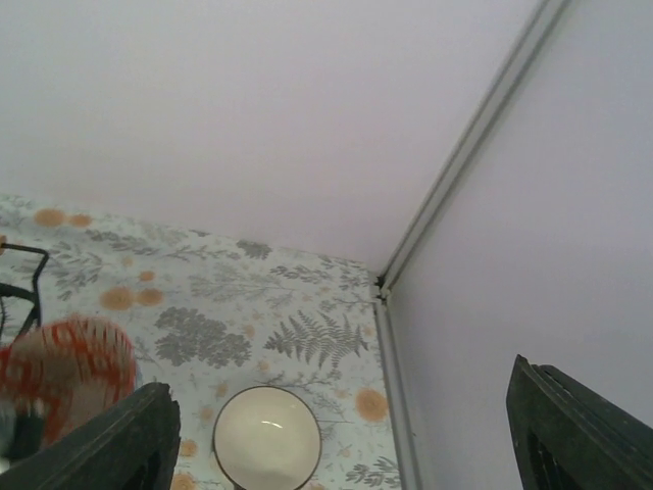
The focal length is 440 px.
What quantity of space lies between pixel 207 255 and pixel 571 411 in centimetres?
65.0

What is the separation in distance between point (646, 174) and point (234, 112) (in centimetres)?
45.9

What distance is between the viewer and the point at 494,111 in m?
0.57

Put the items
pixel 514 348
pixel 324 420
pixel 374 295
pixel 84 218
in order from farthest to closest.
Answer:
pixel 374 295 → pixel 84 218 → pixel 324 420 → pixel 514 348

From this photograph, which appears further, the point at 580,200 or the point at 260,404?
the point at 260,404

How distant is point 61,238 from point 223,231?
22.9 centimetres

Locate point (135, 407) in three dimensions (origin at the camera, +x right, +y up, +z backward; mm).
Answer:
(-33, -28, -76)

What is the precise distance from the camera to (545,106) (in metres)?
0.49

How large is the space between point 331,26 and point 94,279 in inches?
17.45

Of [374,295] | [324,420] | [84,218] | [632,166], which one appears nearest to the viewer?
[632,166]

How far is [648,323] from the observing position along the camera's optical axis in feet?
1.09

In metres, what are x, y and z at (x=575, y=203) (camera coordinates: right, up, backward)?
(0.244, 0.040, -0.423)

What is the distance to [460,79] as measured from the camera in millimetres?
559

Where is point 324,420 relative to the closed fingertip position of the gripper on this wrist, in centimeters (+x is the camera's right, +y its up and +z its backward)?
(-0.5, -18.4, -45.0)

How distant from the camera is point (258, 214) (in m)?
0.70

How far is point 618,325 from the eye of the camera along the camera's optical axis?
35.5cm

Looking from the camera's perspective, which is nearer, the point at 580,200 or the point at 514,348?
the point at 580,200

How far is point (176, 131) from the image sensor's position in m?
0.59

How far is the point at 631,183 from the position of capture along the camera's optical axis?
37.0 cm

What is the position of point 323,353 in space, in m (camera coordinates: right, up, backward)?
(-0.004, -0.153, -0.617)

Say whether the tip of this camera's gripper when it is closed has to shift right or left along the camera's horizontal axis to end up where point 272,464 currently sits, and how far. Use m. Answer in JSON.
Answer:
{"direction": "left", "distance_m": 0.061}

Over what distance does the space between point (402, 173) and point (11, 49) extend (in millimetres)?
514

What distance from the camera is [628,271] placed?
0.36 metres

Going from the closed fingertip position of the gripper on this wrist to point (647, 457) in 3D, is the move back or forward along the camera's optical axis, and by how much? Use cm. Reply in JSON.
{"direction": "back", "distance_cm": 4.0}

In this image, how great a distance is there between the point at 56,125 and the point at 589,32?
64.6 cm

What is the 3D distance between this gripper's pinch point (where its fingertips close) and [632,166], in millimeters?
394

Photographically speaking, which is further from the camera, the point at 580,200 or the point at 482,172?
the point at 482,172
